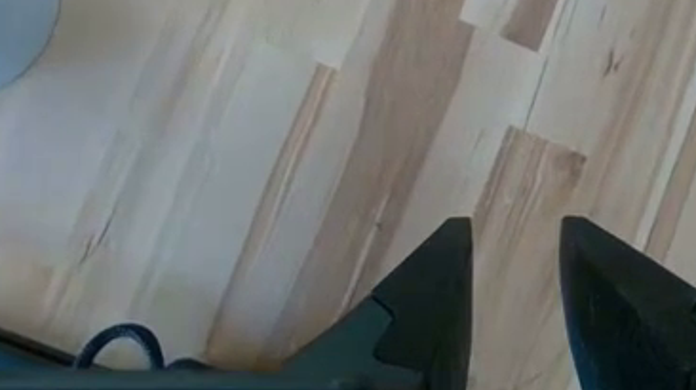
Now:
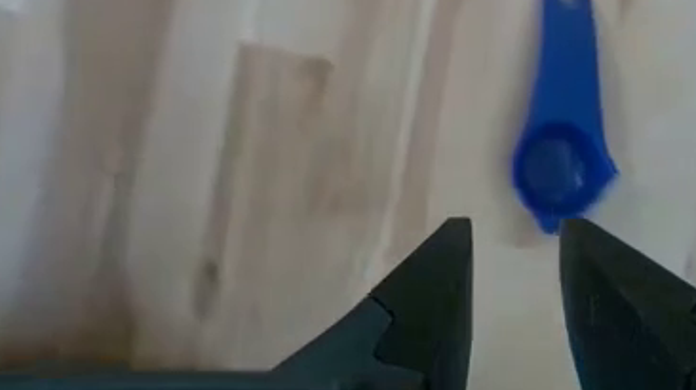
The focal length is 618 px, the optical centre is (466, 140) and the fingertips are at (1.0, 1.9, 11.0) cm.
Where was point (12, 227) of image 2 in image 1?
[290, 257]
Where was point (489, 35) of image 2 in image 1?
out of view
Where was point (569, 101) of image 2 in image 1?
out of view
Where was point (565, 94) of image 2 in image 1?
out of view
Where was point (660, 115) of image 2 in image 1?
out of view
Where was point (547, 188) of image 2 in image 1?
out of view
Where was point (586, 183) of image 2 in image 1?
out of view
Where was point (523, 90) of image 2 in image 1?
out of view
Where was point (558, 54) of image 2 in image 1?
out of view
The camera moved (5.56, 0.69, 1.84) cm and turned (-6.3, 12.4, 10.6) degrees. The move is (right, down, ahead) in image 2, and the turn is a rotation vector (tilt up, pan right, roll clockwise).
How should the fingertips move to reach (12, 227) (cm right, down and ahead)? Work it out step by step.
In image 1: (290, 257)
Lens distortion: small
Without the rotation = (290, 257) rotated by (6.3, -12.4, -10.6) degrees = (160, 240)
Shift in x = 160 - 12 = 148 px
Pixels from centre = 160 - 466 = -306 px
Depth = (focal length * move right - pixels from centre * move ahead) / shift = (618 * 5.56 - (-306) * 1.84) / 148 = (3436.08 - (-563.04)) / 148 = 3999.12 / 148 = 27.0 cm
Right of the camera ≈ -20.1 cm
Down from the camera ≈ 3.8 cm
Offset = (right, down, depth) - fingertips = (-20.1, 3.8, 27.0) - (1.0, 1.9, 11.0) = (-21.1, 1.9, 16.0) cm
Between the fingers? no
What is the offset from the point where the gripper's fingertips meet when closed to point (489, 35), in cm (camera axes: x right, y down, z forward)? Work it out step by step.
In image 1: out of view, so can't triangulate
Depth by eye ≈ 32.5 cm
Right of the camera = (x - centre x) * depth / focal length = (489 - 466) * 32.5 / 618 = 1.2 cm
Down from the camera = (y - centre y) * depth / focal length = (35 - 140) * 32.5 / 618 = -5.5 cm
Offset = (right, down, depth) - fingertips = (1.2, -5.5, 32.5) - (1.0, 1.9, 11.0) = (0.2, -7.4, 21.5) cm
Between the fingers? no
